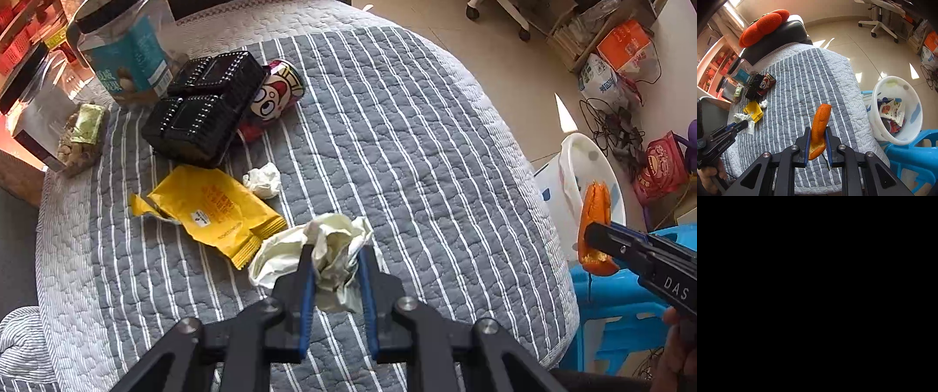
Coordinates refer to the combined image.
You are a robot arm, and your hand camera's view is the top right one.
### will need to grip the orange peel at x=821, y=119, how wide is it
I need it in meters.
0.016

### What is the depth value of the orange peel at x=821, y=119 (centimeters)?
10.9

